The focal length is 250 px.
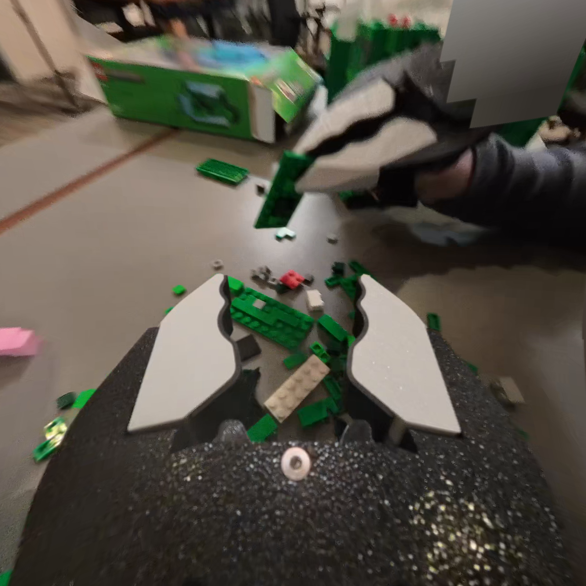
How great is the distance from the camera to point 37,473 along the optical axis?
0.436ft

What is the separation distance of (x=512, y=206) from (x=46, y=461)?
39.1 cm

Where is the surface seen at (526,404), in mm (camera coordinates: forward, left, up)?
(166, -158, -76)

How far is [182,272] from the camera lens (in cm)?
22.3

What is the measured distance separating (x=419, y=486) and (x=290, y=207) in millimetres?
179

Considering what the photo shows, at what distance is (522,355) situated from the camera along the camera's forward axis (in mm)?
189

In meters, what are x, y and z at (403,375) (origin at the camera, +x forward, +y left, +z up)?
(0.072, -0.032, -0.024)

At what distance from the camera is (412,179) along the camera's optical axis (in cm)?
19.0

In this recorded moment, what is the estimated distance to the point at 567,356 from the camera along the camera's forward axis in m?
0.189

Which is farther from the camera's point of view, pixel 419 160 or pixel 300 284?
pixel 300 284

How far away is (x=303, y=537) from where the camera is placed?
0.133 feet

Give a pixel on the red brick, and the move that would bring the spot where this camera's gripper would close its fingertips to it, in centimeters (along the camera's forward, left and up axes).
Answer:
(291, 279), offset (7.2, 0.1, 0.3)

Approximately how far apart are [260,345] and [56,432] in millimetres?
127

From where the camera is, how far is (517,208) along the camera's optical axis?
0.748ft

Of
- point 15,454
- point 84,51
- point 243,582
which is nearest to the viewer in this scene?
point 243,582

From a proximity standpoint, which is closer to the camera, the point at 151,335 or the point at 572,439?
the point at 151,335

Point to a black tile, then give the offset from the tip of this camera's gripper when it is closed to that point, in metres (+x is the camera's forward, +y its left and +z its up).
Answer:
[247, 347], offset (0.036, 0.033, -0.049)

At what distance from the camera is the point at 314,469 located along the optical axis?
0.049 m

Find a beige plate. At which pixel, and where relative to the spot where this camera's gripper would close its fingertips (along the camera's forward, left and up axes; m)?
(298,393), offset (0.016, -0.003, -0.075)

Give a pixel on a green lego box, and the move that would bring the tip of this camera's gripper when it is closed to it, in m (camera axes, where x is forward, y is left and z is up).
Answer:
(196, 92), offset (0.214, 0.141, 0.284)

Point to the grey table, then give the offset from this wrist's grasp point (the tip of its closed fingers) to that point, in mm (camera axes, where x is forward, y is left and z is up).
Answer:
[95, 253], offset (89, 187, 28)
